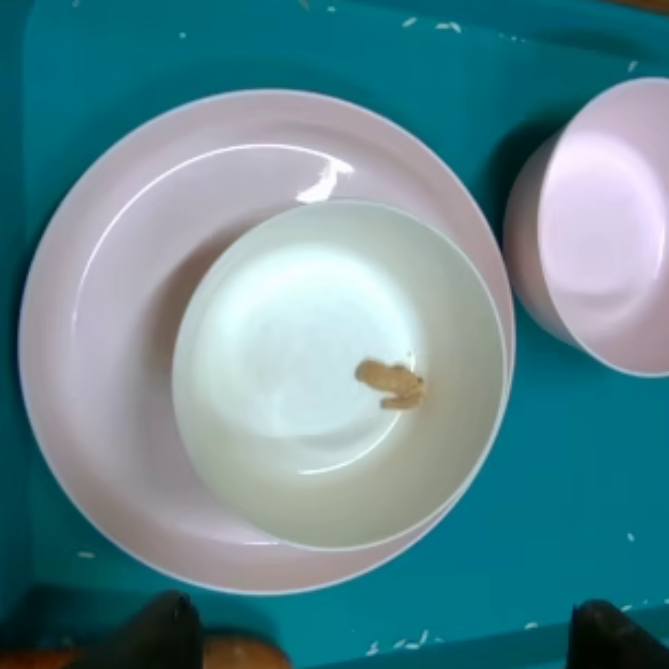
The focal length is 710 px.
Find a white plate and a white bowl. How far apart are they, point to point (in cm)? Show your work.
White plate: pixel (250, 154), depth ≈ 25.5 cm
White bowl: pixel (344, 287), depth ≈ 28.1 cm
Difference in the image plane ≈ 5.5 cm
Depth difference = 28.1 - 25.5 = 2.6 cm
Straight-line distance = sqrt(difference in the image plane^2 + depth difference^2) = sqrt(5.5^2 + 2.6^2) = 6.1 cm
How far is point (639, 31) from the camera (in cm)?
32.0
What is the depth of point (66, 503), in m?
0.256
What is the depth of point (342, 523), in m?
0.264
